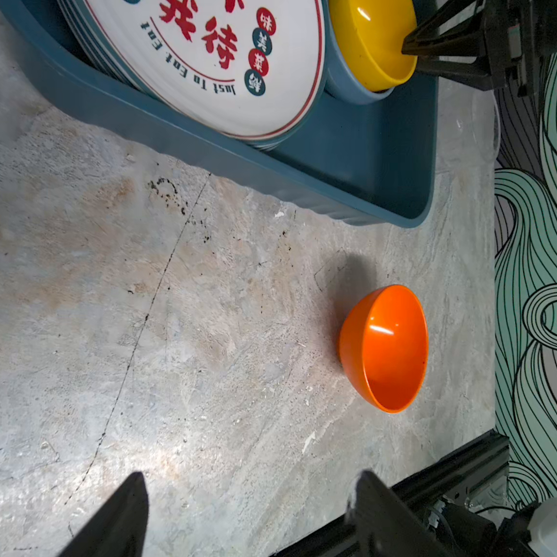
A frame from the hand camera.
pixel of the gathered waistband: gathered waistband not visible
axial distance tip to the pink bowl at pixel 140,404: pink bowl not visible
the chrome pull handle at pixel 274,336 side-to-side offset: no chrome pull handle in view
